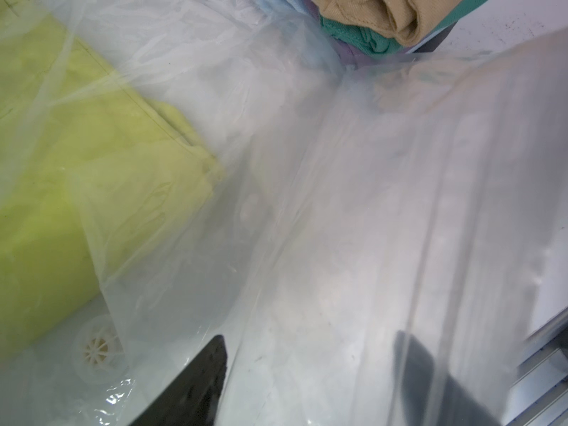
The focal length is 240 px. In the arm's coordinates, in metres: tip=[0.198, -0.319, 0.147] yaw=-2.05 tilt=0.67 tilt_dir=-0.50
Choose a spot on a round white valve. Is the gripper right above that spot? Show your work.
Round white valve: at (97, 348)
Going straight down, the gripper lands at: (312, 297)
Offset right in the picture ≈ -0.199 m
Offset up in the picture ≈ -0.040 m
Picture right, in the arm's axes = (cos(yaw), sin(yaw)) = (cos(-2.05), sin(-2.05)) = (-0.461, -0.887)
Picture up, in the arm's axes = (-sin(yaw), cos(yaw)) = (0.887, -0.461)
Move = offset right * picture right + offset up * picture up = -0.199 * (-0.461, -0.887) + (-0.040) * (0.887, -0.461) = (0.056, 0.195) m
Target = tip + move = (0.198, -0.319) + (0.056, 0.195) = (0.254, -0.124) m
Length of the move = sqrt(0.056^2 + 0.195^2) = 0.203 m
Lined up (within 0.02 m)? 0.203 >= 0.02, so no
